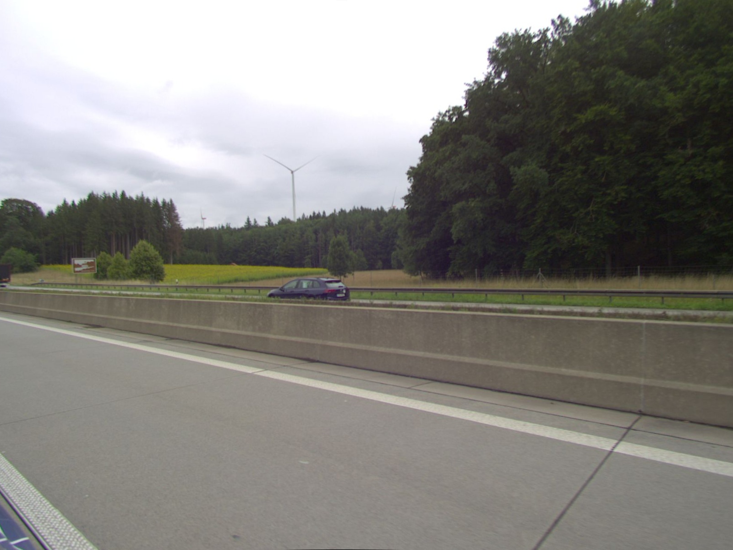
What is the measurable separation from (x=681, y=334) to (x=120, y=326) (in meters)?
13.8

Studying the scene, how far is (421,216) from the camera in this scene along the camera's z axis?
67905mm

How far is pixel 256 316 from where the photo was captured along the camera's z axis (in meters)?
9.42

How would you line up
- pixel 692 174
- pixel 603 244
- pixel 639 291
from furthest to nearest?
pixel 603 244 > pixel 692 174 > pixel 639 291

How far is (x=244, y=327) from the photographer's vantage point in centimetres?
966

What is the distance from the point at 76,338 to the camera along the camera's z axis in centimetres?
1153

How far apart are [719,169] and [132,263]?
3032 inches

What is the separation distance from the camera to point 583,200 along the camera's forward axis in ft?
134

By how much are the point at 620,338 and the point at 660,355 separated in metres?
0.40

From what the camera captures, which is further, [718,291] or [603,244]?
[603,244]

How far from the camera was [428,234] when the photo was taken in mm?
71914

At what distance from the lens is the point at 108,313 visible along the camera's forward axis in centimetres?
1425

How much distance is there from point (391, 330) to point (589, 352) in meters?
2.81

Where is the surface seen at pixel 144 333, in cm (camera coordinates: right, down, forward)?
(-616, 159, 1242)

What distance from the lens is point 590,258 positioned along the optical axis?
43.2m

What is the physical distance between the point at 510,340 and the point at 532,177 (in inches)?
1462

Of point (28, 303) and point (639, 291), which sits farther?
point (639, 291)

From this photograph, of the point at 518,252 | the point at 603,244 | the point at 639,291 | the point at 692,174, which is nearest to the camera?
the point at 639,291

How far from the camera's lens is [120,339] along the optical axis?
451 inches

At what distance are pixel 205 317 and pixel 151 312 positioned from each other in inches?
107

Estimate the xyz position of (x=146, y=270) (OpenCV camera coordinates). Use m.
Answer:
(-36.98, -0.75, 75.07)

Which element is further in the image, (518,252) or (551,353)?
(518,252)

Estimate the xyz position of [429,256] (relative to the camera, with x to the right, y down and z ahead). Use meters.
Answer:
(10.05, -2.80, 74.31)
